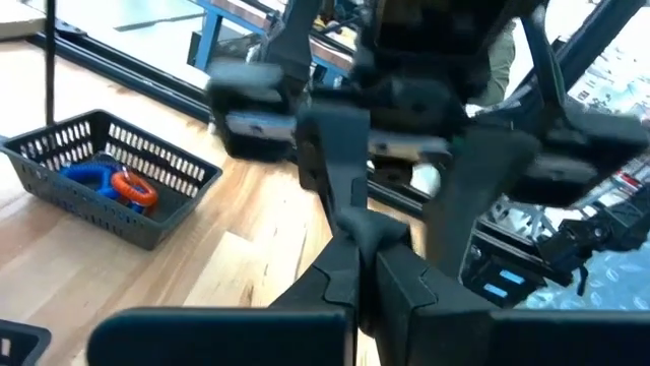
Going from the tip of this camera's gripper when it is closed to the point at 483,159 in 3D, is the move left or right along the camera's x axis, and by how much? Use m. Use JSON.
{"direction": "right", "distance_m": 0.051}

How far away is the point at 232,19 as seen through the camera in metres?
1.326

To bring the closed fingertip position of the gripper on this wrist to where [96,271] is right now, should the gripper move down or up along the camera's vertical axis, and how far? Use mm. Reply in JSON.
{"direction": "down", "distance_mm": 54}

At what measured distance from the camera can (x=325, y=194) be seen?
162 mm

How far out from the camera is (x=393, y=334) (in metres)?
0.071

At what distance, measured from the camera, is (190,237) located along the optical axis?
13.59 inches

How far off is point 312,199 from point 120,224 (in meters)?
0.259

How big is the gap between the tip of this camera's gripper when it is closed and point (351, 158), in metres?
0.037

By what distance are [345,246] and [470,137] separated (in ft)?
0.244

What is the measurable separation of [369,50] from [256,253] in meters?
0.275

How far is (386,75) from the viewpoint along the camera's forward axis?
145 millimetres

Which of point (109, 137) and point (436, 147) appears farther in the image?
point (109, 137)

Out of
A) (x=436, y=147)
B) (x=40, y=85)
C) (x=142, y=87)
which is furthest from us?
(x=142, y=87)

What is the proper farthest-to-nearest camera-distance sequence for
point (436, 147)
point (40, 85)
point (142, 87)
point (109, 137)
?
point (142, 87) > point (40, 85) > point (109, 137) > point (436, 147)

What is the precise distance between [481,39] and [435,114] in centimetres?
3.4

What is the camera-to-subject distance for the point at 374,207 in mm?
549

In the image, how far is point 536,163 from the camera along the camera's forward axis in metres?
0.149

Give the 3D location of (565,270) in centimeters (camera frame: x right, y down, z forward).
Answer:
(43.1, 15.4, 59.0)

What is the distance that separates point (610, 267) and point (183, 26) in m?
3.248

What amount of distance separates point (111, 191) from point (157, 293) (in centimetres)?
11.2

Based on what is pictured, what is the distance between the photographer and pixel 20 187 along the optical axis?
30.6 centimetres

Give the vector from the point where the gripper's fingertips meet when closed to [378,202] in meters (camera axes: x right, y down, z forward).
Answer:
(0.078, 0.010, 0.458)

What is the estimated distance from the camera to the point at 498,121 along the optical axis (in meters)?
0.142

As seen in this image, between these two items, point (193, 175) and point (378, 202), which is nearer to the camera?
point (193, 175)

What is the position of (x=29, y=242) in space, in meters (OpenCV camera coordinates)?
(-0.248, 0.047, 0.271)

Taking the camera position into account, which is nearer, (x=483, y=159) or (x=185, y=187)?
(x=483, y=159)

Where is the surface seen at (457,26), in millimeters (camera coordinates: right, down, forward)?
(51, -62, 128)
